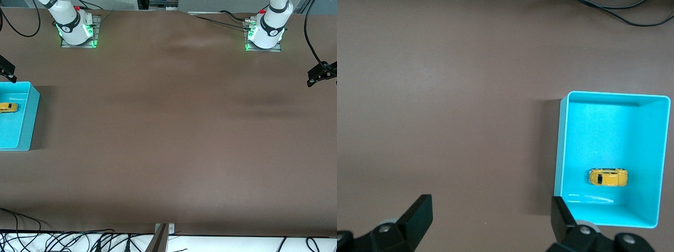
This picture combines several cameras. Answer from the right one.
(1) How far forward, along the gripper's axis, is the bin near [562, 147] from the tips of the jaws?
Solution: around 0.323 metres
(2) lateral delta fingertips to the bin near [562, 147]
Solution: right: 0.148 metres
